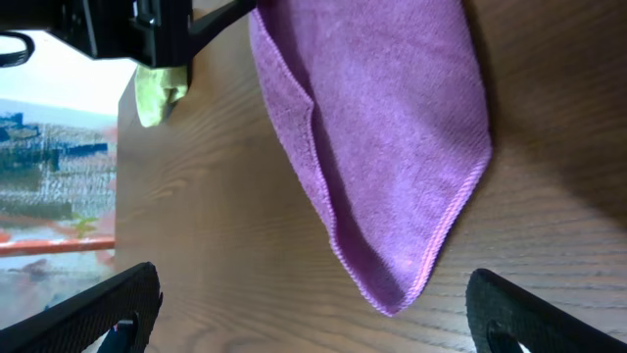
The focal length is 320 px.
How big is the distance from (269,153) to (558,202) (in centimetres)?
21.6

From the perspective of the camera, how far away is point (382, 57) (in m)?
0.188

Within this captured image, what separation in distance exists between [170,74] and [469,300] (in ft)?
1.513

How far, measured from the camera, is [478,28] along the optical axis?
0.518 ft

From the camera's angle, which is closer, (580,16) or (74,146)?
(580,16)

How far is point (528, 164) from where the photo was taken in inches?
5.45

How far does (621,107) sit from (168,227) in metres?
0.513

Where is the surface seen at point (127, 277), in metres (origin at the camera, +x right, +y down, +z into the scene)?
(-0.046, 0.026, 0.080)

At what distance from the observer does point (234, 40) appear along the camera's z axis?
0.361 m

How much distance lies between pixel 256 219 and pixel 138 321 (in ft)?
0.712

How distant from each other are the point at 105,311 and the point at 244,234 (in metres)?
0.249

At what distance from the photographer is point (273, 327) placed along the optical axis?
0.890 ft

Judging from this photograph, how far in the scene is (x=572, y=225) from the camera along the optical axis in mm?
126

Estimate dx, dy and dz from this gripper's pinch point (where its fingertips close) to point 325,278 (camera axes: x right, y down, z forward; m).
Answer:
(0.011, 0.040, 0.133)

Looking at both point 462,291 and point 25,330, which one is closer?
point 25,330

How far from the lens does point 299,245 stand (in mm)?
252

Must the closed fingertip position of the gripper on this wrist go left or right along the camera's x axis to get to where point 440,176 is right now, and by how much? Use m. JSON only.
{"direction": "right", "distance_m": 0.064}

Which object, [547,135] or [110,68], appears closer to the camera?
[547,135]

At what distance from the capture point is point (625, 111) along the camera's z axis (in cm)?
11.7

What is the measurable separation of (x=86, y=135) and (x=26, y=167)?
0.177 meters

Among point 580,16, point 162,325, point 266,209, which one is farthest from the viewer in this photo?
point 162,325

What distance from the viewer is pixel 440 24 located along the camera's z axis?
161 mm

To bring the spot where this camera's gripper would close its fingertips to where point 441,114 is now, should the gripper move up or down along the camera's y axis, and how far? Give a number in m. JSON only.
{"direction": "up", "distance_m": 0.065}

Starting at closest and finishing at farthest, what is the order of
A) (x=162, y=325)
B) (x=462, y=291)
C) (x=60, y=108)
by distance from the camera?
(x=462, y=291) < (x=162, y=325) < (x=60, y=108)

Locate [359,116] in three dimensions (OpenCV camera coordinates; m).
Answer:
(0.031, -0.038, 0.205)

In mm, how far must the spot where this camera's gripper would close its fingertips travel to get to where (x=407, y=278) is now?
99

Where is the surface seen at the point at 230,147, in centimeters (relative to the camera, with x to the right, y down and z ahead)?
(-8.8, -3.0, 35.1)
